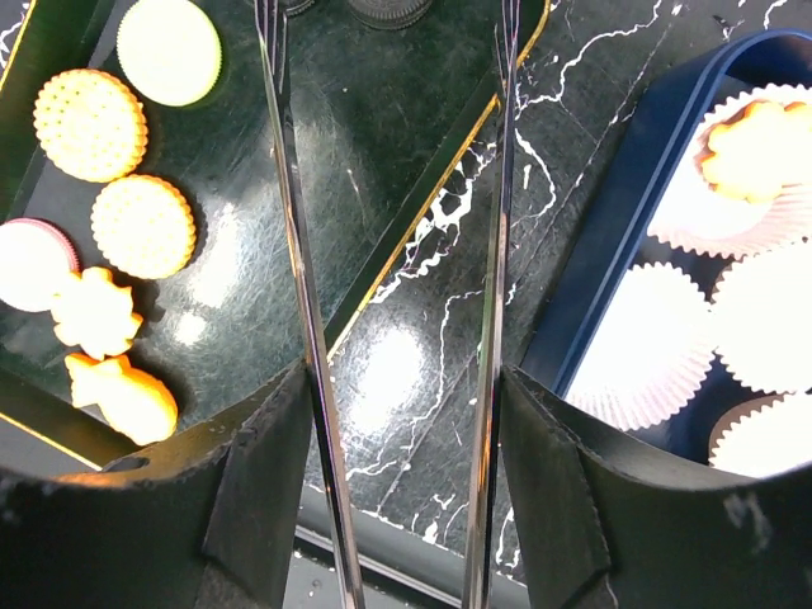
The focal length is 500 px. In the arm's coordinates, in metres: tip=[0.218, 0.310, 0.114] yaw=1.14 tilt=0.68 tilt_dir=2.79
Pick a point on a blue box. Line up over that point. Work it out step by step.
Blue box: pixel (609, 229)
Going straight down, the gripper lands at: (420, 308)
Error right in the picture ≈ 0.079 m
Error up in the picture ≈ 0.041 m
Picture right, in the arm's axes = (cos(yaw), sin(yaw)) = (cos(1.14), sin(1.14)) = (0.418, 0.909)
Picture up, in the arm's axes = (-sin(yaw), cos(yaw)) = (-0.909, 0.418)
Move = error right × picture right + error up × picture up = 0.079 × (0.418, 0.909) + 0.041 × (-0.909, 0.418) = (-0.004, 0.089) m
Goal = tip + move = (0.218, 0.310) + (-0.004, 0.089) = (0.214, 0.399) m
Length of the move = √((-0.004)² + 0.089²) = 0.089 m
Lined up before the move (within 0.02 m)? 0.089 ≥ 0.02, so no
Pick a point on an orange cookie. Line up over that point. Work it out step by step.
Orange cookie: pixel (760, 145)
Going straight down, the gripper lands at: (420, 308)
Error right in the picture ≈ 0.145 m
Error up in the picture ≈ 0.074 m
Picture right, in the arm's axes = (cos(yaw), sin(yaw)) = (cos(1.14), sin(1.14)) = (0.418, 0.909)
Picture up, in the arm's axes = (-sin(yaw), cos(yaw)) = (-0.909, 0.418)
Move = error right × picture right + error up × picture up = 0.145 × (0.418, 0.909) + 0.074 × (-0.909, 0.418) = (-0.007, 0.163) m
Goal = tip + move = (0.218, 0.310) + (-0.007, 0.163) = (0.211, 0.473) m
Length of the move = √((-0.007)² + 0.163²) = 0.163 m
Lined up before the move (within 0.02 m)? 0.163 ≥ 0.02, so no
